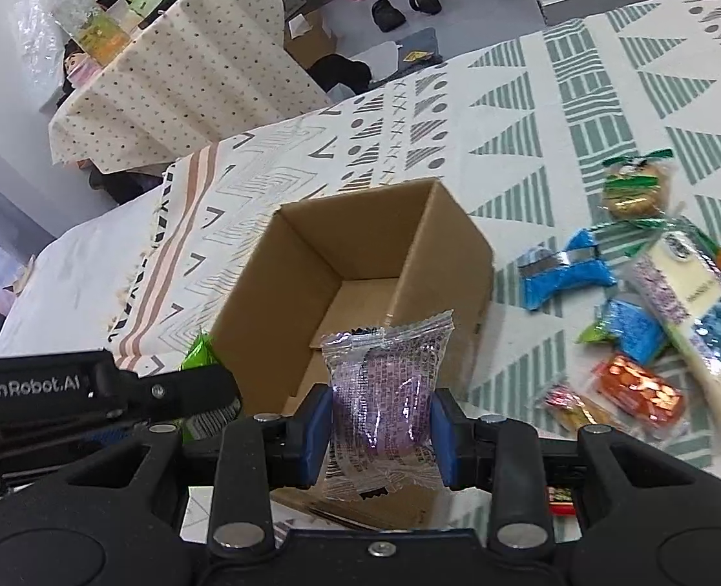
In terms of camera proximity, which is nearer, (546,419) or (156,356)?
(546,419)

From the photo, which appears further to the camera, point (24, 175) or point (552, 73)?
point (24, 175)

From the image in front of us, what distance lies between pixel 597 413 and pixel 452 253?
0.126 meters

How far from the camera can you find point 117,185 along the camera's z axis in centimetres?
139.0

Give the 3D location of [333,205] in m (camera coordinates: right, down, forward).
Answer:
(-0.020, -0.064, 0.346)

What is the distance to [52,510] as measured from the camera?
55mm

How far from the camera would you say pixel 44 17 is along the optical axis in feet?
4.262

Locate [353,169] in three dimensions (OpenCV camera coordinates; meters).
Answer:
(-0.009, -0.145, 0.555)

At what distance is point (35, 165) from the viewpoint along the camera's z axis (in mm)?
1402

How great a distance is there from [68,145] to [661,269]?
1.080m

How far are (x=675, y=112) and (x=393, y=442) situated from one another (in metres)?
0.378

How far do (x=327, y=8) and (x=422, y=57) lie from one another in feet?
4.306

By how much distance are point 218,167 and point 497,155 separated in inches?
19.36

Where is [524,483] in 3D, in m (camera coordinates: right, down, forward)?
(0.026, 0.031, 0.070)

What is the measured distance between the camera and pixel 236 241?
592mm

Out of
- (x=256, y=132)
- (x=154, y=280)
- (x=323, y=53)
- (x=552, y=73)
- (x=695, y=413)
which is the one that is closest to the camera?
(x=695, y=413)

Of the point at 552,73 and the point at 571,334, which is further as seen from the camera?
the point at 552,73

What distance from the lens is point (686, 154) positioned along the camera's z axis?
0.986 ft

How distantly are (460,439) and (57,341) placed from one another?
2.969 ft

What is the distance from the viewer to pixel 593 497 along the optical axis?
7.2 centimetres

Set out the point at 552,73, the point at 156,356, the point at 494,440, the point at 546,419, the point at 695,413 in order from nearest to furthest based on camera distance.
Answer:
the point at 494,440, the point at 695,413, the point at 546,419, the point at 552,73, the point at 156,356

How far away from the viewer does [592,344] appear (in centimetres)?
27.5

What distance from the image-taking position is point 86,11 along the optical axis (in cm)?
67.7
